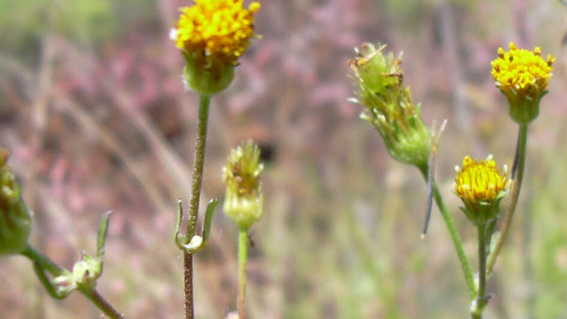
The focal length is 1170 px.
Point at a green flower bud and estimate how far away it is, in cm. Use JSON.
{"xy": [390, 106], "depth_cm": 12.2}
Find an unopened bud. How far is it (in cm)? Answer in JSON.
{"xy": [244, 186], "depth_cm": 12.2}
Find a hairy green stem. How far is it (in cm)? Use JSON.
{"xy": [193, 224], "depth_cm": 10.6}
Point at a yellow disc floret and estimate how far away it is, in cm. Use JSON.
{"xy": [213, 36], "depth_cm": 10.9}
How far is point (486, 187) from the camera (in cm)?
11.7
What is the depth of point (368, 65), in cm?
12.2
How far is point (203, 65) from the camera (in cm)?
10.9
